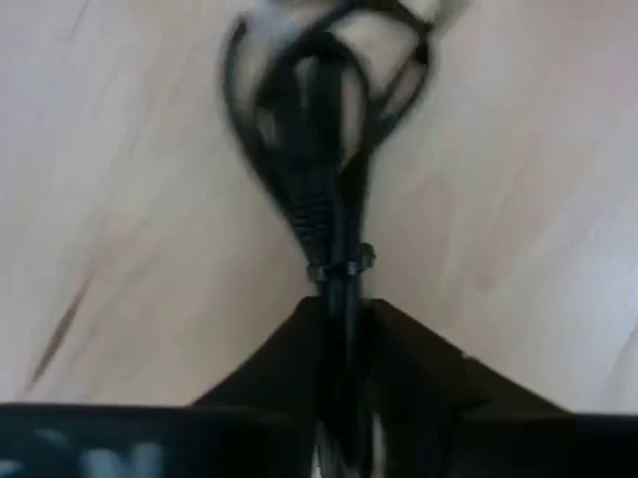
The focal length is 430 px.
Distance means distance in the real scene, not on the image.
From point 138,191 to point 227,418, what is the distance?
71mm

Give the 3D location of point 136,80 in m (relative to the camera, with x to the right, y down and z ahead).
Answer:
(-0.040, -0.034, 0.090)

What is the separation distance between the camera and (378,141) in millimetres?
98

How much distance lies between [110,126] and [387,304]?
0.239ft

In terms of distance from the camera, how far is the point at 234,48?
0.091 metres

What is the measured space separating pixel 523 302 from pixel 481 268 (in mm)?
13

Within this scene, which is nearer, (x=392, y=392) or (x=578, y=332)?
(x=392, y=392)

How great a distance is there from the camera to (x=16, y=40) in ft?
0.285

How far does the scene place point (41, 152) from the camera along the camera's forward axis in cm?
8.9

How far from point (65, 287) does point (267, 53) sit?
6.8cm

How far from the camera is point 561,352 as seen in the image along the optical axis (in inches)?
4.20

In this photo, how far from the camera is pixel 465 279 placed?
10.3cm

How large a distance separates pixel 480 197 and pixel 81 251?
3.58 inches

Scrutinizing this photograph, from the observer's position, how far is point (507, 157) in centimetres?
10.2

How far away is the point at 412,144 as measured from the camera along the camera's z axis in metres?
0.099

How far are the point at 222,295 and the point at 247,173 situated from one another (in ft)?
0.091

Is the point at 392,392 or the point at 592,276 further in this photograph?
the point at 592,276

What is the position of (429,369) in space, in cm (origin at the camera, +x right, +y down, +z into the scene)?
(1.7, 2.0, 6.8)

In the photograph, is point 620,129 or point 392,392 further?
point 620,129

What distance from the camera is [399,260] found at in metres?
0.100

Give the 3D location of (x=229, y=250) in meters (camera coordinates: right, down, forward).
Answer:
(-0.020, 0.003, 0.094)
